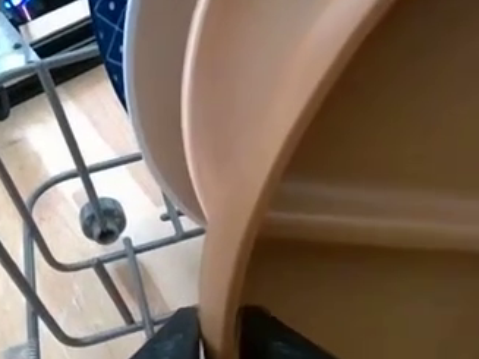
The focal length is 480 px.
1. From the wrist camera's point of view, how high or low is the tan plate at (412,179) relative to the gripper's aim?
up by 3.4 centimeters
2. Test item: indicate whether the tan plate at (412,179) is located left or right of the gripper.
right
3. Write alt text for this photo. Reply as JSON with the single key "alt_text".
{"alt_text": "Close-up of tan and patterned dark blue dishes standing in a grey wire rack above a light wooden surface"}
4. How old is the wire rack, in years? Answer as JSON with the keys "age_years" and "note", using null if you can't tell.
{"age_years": null, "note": "I can't tell the rack's age from a photo."}
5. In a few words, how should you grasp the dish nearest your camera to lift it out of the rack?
Grip its rim and lift gently.
